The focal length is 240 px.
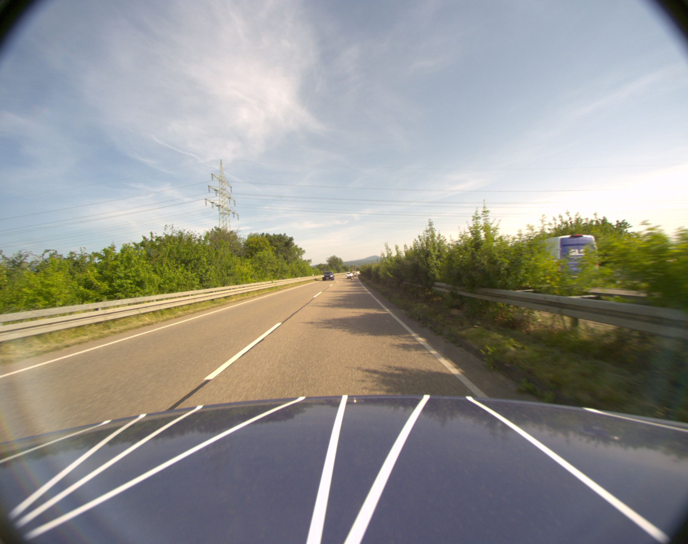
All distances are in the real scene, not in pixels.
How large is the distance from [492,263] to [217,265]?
20433 millimetres

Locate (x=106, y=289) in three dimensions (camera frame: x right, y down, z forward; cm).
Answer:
(-1074, 67, 1085)

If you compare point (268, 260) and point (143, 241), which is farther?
point (268, 260)

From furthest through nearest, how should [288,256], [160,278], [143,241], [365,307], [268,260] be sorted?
[288,256] > [268,260] > [143,241] > [160,278] > [365,307]

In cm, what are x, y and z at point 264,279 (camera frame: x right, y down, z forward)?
(-1168, 68, 3504)

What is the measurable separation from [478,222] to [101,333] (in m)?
10.8

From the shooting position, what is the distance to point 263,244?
5622cm

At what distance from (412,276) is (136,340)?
10.1 metres

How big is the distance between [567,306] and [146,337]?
993 centimetres

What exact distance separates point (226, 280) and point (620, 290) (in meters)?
21.9

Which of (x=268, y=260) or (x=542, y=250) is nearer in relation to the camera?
(x=542, y=250)

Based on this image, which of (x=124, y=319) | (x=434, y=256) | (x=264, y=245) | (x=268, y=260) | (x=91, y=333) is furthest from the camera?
(x=264, y=245)

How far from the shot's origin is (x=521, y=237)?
5659mm

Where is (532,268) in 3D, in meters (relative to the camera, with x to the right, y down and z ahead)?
(3.83, -0.13, 4.94)

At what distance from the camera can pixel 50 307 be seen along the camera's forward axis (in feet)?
29.8

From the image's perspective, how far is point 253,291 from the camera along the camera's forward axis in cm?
1775

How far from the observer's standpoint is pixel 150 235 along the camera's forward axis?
30.7m

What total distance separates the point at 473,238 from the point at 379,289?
12.1 meters

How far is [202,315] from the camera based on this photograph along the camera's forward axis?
34.1 ft

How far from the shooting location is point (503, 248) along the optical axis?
19.8ft

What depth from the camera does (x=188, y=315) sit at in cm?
989

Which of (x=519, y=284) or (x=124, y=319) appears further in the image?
(x=124, y=319)

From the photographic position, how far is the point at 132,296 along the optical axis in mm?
12414
